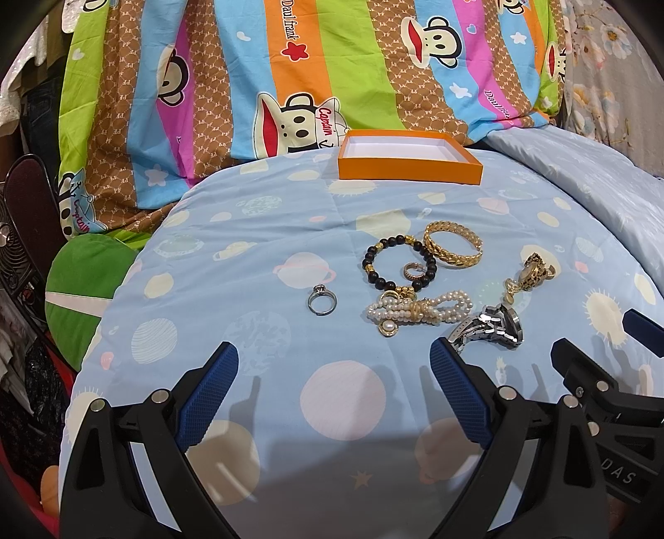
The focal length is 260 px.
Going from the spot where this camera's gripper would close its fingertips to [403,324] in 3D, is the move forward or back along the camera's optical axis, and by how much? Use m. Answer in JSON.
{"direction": "forward", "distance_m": 0.028}

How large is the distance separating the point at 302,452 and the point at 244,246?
0.630 ft

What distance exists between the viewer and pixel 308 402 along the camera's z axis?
126mm

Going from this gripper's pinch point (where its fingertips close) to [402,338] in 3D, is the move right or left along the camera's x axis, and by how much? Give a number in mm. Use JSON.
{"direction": "right", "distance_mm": 44}

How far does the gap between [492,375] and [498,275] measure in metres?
0.091

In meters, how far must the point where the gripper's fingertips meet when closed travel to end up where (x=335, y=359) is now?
0.024

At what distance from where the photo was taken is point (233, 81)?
0.450 m

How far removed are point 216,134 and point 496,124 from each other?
0.691 meters

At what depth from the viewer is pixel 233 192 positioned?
1.138 feet

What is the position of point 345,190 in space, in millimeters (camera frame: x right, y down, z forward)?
(17, -100, 310)

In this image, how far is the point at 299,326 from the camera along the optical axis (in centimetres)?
16.6

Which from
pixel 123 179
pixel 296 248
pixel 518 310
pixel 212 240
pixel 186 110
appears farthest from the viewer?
pixel 186 110

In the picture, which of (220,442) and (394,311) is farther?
(394,311)

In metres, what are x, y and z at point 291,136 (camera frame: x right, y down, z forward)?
(-0.086, -0.283, 0.486)

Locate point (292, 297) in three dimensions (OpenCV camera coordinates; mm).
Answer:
(-29, 21, 185)

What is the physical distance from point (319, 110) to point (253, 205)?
13.52 inches

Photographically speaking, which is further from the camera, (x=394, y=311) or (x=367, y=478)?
(x=394, y=311)

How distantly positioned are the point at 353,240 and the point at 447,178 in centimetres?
18.9

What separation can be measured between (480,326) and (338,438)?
4.25 inches

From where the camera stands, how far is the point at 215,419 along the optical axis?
0.389ft

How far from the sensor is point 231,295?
192 mm

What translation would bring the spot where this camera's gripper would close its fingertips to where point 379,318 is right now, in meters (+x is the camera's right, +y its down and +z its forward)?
(0.031, -0.003, 0.031)

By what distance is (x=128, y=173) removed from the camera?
407 mm

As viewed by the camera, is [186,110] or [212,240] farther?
[186,110]

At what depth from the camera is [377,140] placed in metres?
0.456

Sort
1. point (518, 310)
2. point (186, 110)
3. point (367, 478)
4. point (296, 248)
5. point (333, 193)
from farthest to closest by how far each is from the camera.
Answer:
point (186, 110) > point (333, 193) > point (296, 248) > point (518, 310) > point (367, 478)

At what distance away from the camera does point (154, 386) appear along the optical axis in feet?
0.435
